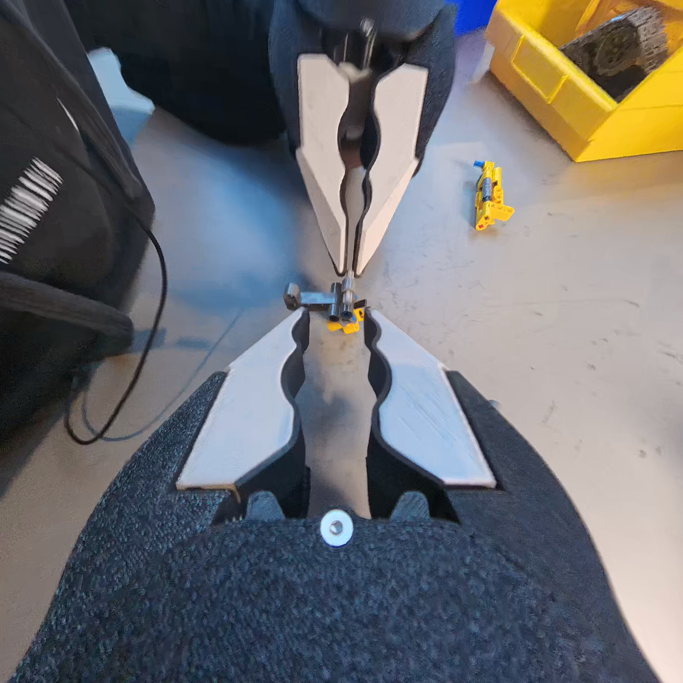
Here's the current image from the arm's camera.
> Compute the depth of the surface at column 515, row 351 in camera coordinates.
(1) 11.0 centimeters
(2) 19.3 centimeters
2
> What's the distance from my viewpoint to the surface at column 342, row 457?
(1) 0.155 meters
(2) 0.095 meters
1
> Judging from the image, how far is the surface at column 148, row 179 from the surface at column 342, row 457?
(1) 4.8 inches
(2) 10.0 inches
2
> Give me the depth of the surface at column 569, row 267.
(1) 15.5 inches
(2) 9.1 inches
2
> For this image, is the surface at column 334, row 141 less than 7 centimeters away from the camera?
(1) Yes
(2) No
2
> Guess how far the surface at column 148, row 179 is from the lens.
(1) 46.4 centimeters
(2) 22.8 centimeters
2
